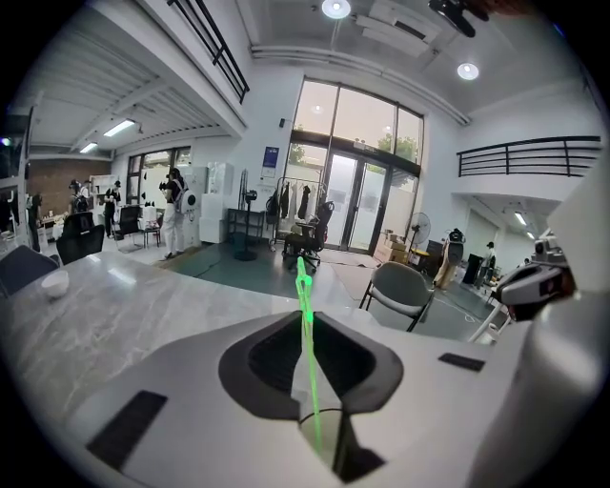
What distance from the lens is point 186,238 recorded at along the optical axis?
8.432 ft

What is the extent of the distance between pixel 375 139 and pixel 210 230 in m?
4.356

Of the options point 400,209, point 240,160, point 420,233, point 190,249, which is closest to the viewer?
point 190,249

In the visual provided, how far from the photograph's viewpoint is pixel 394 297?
850mm

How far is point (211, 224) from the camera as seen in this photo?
8.326 feet

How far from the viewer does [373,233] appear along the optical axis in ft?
11.860

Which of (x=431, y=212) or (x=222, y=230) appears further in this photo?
(x=431, y=212)

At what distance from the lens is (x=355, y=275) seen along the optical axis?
239.0 cm

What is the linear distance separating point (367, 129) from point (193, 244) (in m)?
4.931

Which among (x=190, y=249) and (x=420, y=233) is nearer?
(x=190, y=249)

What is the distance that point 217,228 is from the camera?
256.8cm

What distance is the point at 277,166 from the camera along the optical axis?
109.81 inches

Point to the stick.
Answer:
[306,324]

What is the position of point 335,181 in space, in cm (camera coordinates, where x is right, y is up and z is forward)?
(68.6, 149.2, 326.2)

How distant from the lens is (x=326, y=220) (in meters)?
2.287

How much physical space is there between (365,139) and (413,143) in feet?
4.992

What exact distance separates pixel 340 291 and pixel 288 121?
3.472 meters

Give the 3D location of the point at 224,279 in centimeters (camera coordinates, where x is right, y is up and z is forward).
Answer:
(-100.8, -44.1, 158.3)
